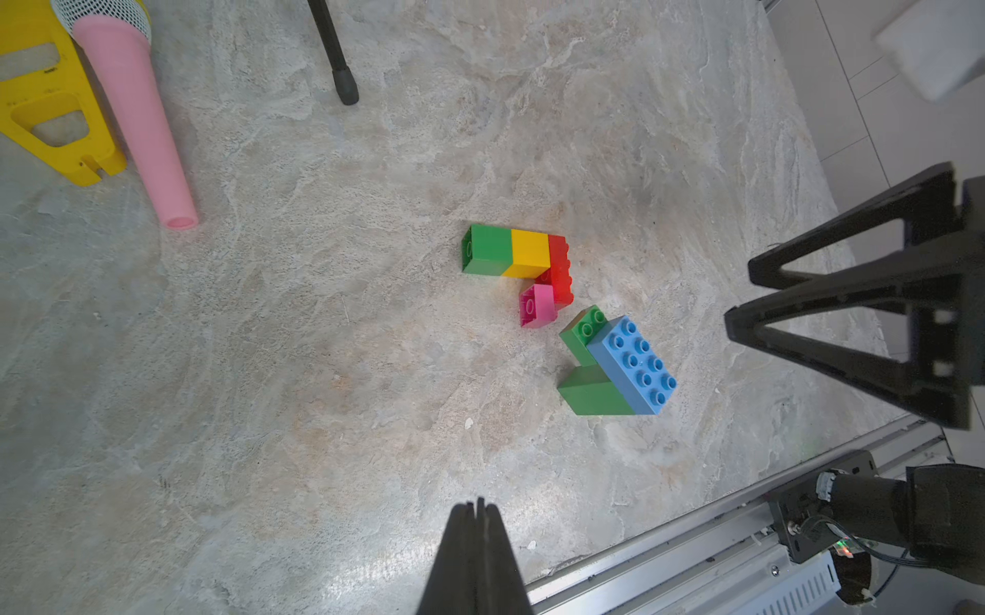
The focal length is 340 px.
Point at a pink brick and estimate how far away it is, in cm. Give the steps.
Pixel: (537, 304)
Edge pixels: (537, 283), (539, 327)
Size in the image = √((539 − 537)² + (327 − 283)²) = 44 px
Real size ≈ 3.7 cm
Distance from the camera = focal length × real size / size in the image = 340 × 3.7 / 44 = 28.6 cm
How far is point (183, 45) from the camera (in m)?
0.279
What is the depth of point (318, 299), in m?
0.270
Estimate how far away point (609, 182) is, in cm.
39.7
